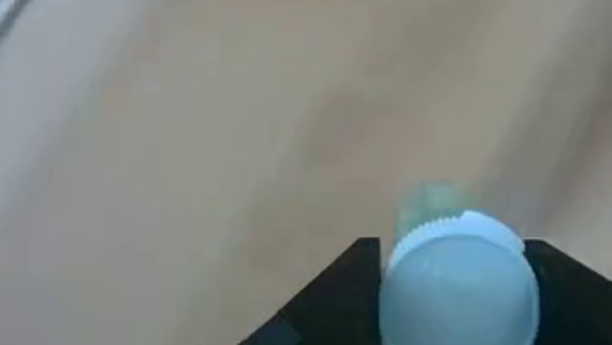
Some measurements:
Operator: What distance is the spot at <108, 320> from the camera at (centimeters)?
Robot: 23.5
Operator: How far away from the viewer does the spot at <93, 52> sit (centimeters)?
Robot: 24.5
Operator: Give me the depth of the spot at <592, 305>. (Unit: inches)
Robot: 2.9
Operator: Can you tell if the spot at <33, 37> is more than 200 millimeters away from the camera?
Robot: yes
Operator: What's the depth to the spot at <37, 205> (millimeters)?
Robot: 243
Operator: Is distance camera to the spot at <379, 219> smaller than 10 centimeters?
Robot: no
